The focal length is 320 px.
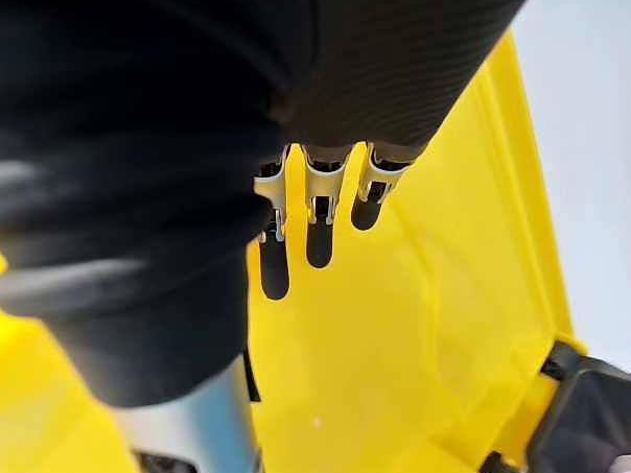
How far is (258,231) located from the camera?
0.194 ft

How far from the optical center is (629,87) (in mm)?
387

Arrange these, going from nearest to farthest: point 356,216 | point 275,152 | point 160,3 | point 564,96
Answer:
point 160,3, point 275,152, point 356,216, point 564,96

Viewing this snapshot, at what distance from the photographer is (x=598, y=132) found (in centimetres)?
35.4

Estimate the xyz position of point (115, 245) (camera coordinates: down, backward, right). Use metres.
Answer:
(0.001, -0.044, -0.029)

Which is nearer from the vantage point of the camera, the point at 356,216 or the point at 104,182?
the point at 104,182

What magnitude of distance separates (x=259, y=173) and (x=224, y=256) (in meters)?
0.069

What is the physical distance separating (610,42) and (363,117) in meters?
0.463

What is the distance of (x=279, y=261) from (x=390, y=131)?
0.091 metres

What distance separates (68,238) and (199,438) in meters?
0.043

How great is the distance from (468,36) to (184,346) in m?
0.071

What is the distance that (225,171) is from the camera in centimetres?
5.1

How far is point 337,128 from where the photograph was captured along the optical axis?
3.06 inches

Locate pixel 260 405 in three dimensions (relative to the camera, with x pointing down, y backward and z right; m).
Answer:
(0.101, -0.181, -0.033)

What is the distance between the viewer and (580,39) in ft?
1.076

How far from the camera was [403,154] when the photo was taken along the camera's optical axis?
0.103 m

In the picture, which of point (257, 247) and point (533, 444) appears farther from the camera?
point (533, 444)

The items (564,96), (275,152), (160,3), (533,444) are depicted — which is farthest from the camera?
(564,96)

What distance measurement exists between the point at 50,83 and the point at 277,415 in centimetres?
19.9

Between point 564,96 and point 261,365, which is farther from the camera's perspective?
point 564,96

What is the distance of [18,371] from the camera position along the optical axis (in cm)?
12.4

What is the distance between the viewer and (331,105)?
0.069 m

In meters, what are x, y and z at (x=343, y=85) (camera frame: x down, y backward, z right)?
(-0.029, -0.063, 0.005)
